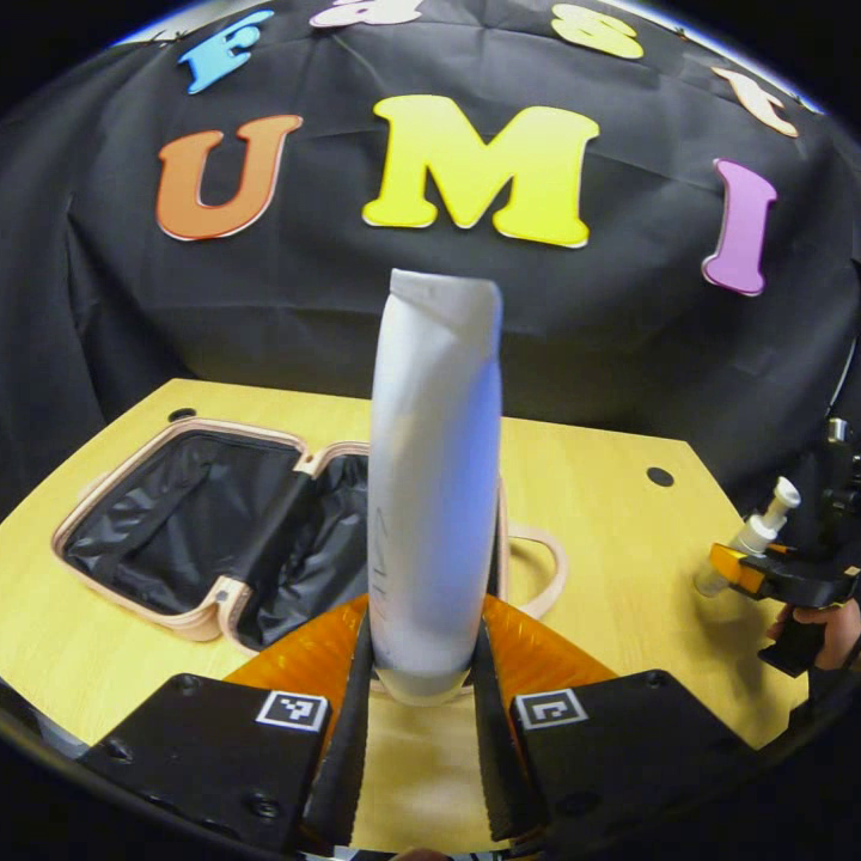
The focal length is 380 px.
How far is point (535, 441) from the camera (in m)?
0.600
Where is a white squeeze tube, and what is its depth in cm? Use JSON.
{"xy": [434, 438], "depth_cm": 7.6}
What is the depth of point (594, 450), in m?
0.591
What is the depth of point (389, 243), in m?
0.491
